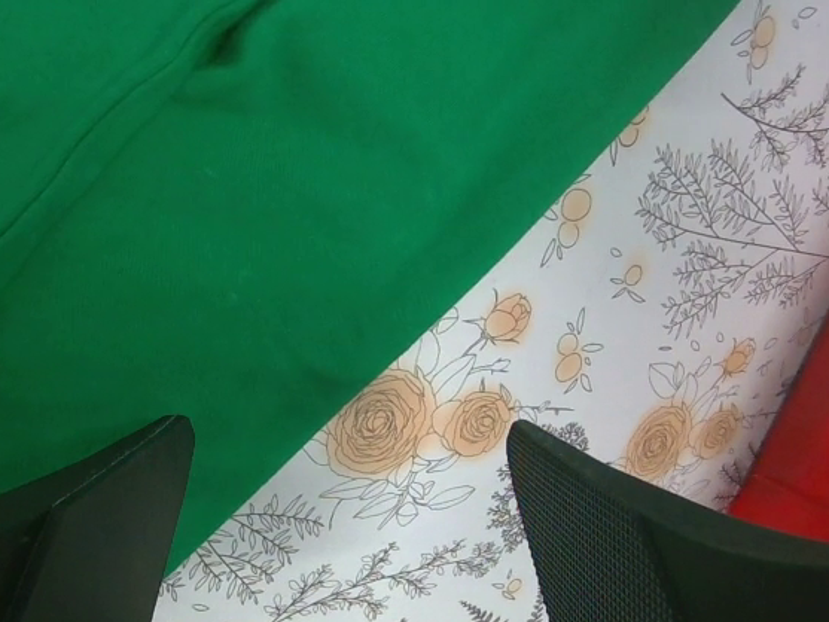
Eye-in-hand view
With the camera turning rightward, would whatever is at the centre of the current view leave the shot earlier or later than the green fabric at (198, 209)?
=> later
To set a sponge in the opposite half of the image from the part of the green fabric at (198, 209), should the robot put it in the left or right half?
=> right
